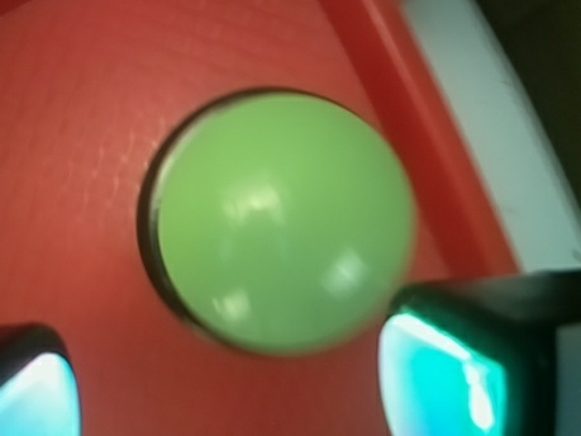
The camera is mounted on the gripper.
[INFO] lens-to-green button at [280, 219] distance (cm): 11.3
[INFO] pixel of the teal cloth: not found
